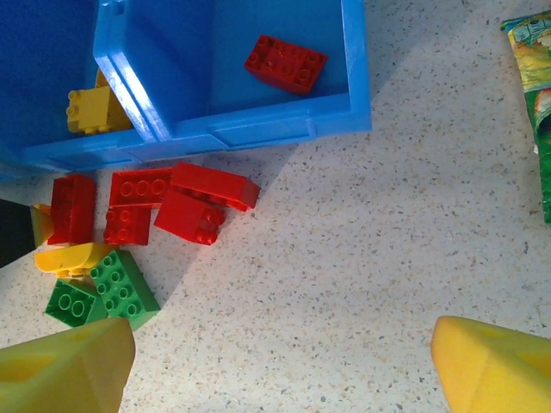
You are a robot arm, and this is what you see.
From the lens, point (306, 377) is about 24.0 cm away.
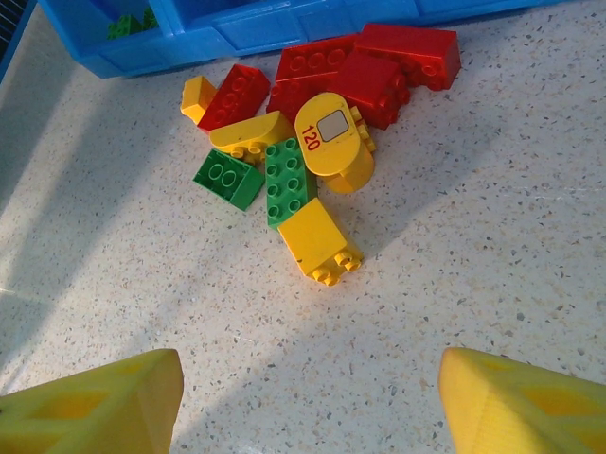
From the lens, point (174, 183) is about 33.7 cm away.
